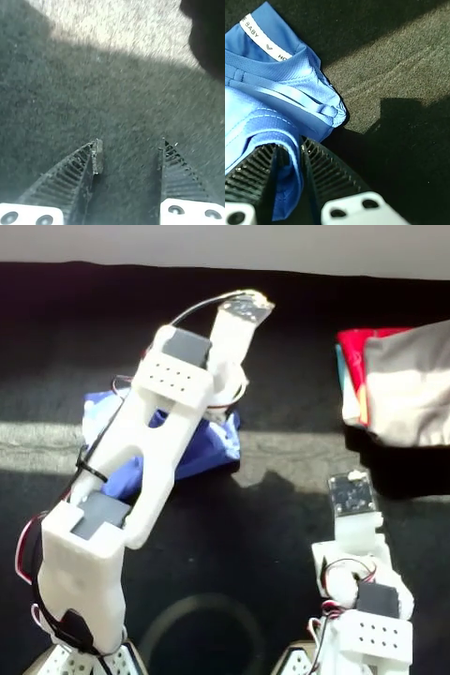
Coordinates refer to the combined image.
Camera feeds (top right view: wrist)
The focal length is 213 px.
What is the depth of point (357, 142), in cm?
19.3
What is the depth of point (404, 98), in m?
0.182
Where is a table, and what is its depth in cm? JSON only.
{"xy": [409, 70], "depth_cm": 17.4}
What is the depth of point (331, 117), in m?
0.175
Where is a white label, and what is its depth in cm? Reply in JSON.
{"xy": [262, 40], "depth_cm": 17.2}
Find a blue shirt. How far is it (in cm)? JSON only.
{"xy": [251, 107], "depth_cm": 14.3}
